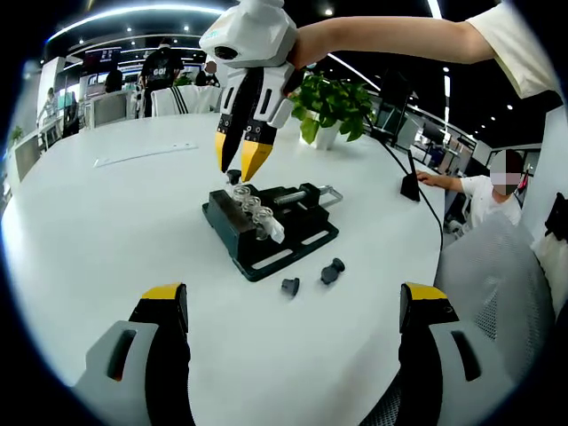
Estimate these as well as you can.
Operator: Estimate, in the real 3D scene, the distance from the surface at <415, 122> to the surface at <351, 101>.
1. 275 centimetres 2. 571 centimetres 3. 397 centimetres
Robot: 2. 571 centimetres
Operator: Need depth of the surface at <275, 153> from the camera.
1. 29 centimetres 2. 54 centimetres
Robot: 2. 54 centimetres
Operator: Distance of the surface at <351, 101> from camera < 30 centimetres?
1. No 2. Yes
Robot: 1. No
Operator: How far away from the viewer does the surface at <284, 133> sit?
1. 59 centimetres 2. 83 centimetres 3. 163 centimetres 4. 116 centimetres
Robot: 2. 83 centimetres
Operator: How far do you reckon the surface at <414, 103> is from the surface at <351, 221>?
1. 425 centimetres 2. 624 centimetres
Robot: 2. 624 centimetres
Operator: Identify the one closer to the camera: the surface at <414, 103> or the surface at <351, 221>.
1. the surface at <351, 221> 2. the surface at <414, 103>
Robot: 1. the surface at <351, 221>
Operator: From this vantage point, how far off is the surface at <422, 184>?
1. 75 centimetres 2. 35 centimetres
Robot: 1. 75 centimetres
